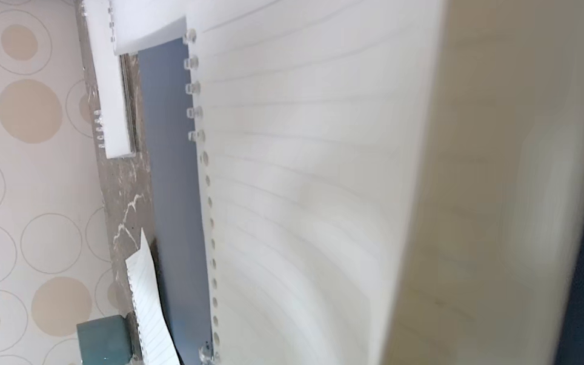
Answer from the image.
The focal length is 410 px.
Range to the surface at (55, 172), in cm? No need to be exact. 69 cm.
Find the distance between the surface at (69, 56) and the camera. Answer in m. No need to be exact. 0.72 m.
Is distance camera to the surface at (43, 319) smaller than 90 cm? Yes.
